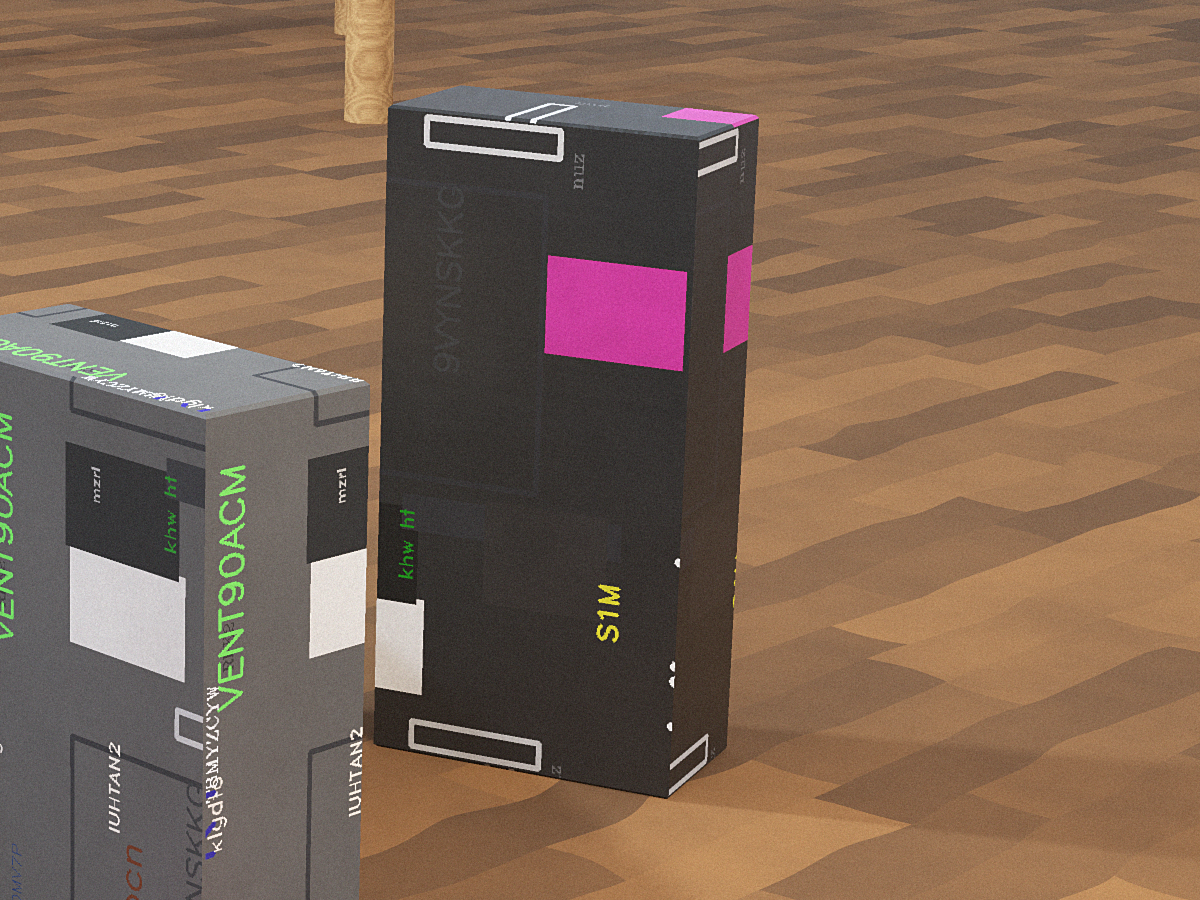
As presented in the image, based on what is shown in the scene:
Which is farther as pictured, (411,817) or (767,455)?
(767,455)

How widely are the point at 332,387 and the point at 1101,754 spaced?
36.9cm

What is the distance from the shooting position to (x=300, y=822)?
60.2cm

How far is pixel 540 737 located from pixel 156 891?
26.9cm

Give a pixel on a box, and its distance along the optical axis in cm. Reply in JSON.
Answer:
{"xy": [562, 433], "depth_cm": 83.3}

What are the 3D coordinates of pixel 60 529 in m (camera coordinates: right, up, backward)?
(-0.098, -0.014, -0.595)

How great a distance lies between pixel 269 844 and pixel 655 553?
0.818 feet

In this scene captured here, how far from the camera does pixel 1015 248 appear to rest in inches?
62.77

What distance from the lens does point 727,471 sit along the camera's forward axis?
0.853 m

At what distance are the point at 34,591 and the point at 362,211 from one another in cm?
102.8

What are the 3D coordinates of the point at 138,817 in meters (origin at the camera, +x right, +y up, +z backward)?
(-0.084, -0.067, -0.594)

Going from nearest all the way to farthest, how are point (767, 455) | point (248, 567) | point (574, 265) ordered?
point (248, 567)
point (574, 265)
point (767, 455)

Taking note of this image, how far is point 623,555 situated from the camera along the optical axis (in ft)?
2.735

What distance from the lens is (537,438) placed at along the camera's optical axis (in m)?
0.836

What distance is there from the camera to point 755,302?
1448mm

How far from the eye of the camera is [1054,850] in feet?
2.694

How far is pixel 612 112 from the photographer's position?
32.81 inches

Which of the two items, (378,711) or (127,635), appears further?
(378,711)
